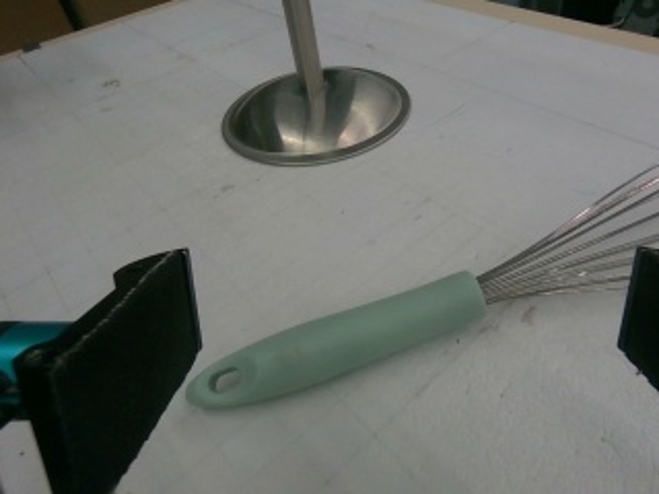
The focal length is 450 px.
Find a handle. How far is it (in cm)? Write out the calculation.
Position in the image: (336, 340)
Opposite edges: (185, 396), (482, 297)
Apparent span = sqrt((482 - 185)**2 + (396 - 297)**2) = 313 px
True span ~ 12.5 cm
Depth = focal length * true span / apparent span = 450 * 12.5 / 313 = 18.0 cm
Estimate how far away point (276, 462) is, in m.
0.16
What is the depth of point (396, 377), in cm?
18.5
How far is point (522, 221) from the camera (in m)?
0.24
